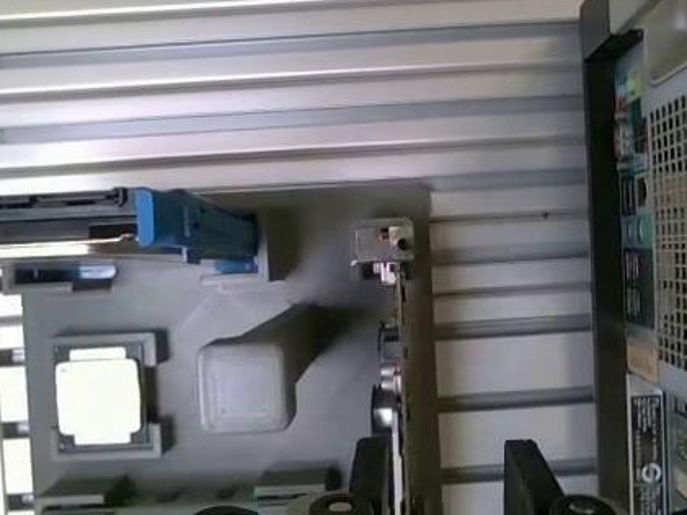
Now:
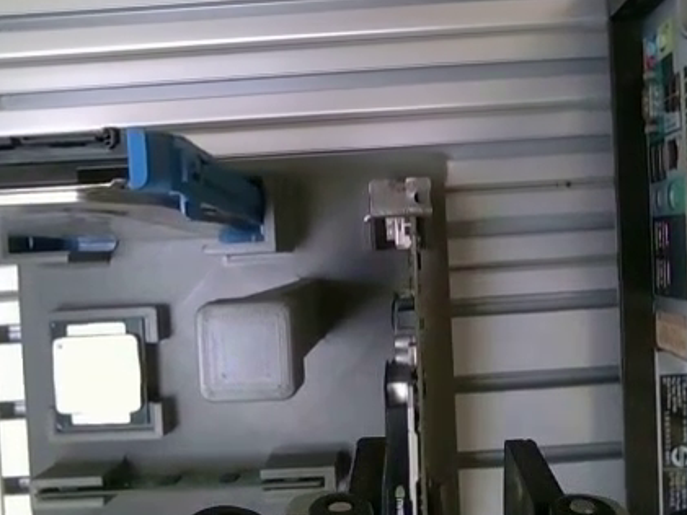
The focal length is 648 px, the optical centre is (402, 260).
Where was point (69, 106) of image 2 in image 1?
[71, 140]
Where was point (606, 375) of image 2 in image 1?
[581, 395]
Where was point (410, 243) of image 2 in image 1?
[395, 279]
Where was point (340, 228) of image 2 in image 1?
[329, 257]
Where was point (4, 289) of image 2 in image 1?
[8, 314]
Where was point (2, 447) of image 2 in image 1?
[6, 465]
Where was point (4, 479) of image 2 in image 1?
[8, 496]
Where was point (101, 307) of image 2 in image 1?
[103, 332]
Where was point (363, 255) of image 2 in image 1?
[351, 283]
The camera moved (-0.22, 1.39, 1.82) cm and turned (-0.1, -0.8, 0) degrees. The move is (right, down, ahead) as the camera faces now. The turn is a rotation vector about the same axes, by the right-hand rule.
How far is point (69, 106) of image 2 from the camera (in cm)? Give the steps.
Match in image 1: (71, 140)
Lens distortion: small
Without the rotation = (71, 140) rotated by (0.1, 0.8, 0) degrees = (82, 140)
Parallax in y = 140 - 106 = 34 px
Pixels from centre = 140 - 260 = -120 px
Depth = (focal length × move down - pixels from centre × move ahead) / parallax = (648 × 1.39 - (-120) × 1.82) / 34 = (900.72 - (-218.4)) / 34 = 1119.12 / 34 = 32.9 cm
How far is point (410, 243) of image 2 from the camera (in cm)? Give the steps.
Match in image 1: (395, 279)
Lens distortion: small
Without the rotation = (395, 279) rotated by (0.1, 0.8, 0) degrees = (404, 278)
Parallax in y = 278 - 243 = 35 px
Pixels from centre = 278 - 260 = 18 px
Depth = (focal length × move down - pixels from centre × move ahead) / parallax = (648 × 1.39 - 18 × 1.82) / 35 = (900.72 - 32.76) / 35 = 867.96 / 35 = 24.8 cm
